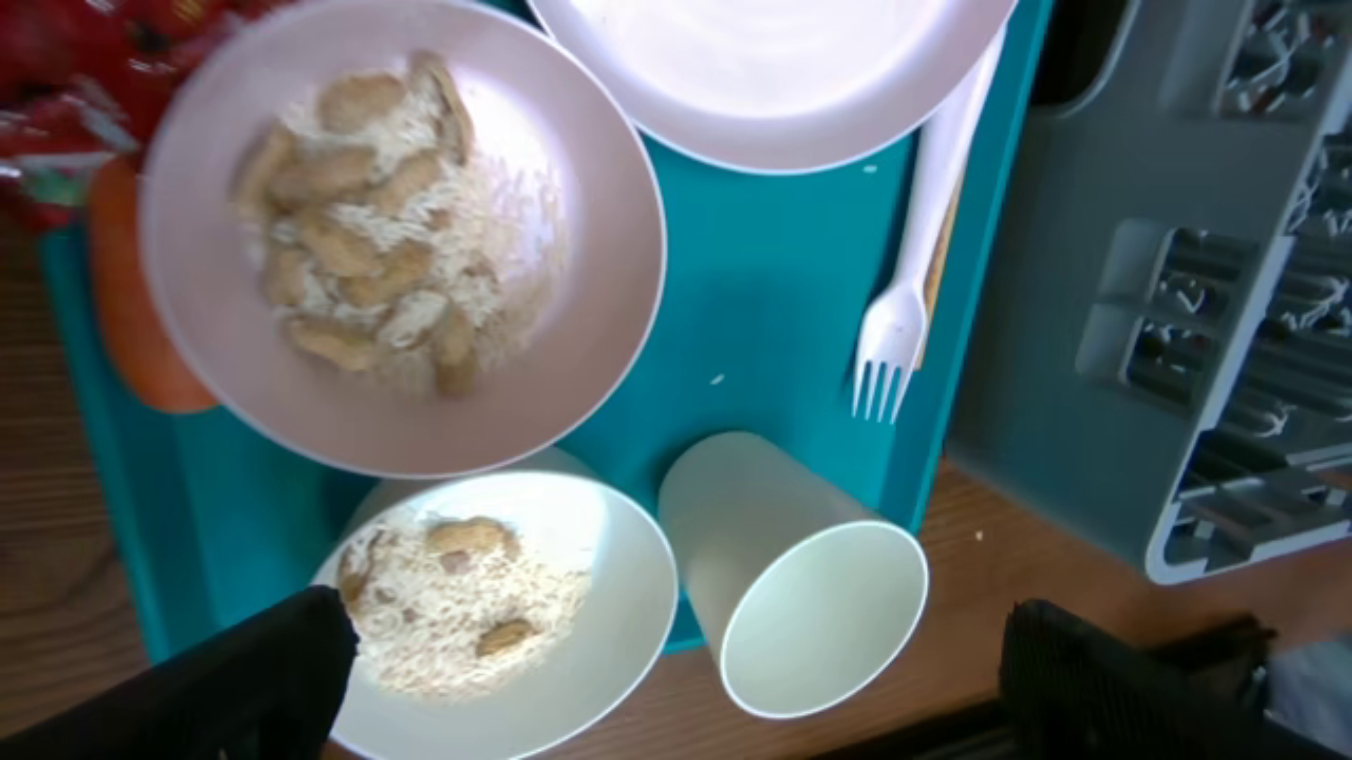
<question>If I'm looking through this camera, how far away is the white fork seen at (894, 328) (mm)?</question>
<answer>Estimated at 280 mm.</answer>
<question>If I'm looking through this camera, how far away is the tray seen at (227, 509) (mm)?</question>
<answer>Estimated at 218 mm.</answer>
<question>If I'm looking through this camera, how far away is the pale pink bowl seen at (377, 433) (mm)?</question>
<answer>Estimated at 184 mm.</answer>
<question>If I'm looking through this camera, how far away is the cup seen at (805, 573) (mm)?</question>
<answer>Estimated at 266 mm.</answer>
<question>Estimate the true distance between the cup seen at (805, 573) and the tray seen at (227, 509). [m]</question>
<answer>Close to 0.202 m.</answer>
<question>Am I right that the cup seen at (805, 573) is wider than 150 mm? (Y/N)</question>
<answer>N</answer>
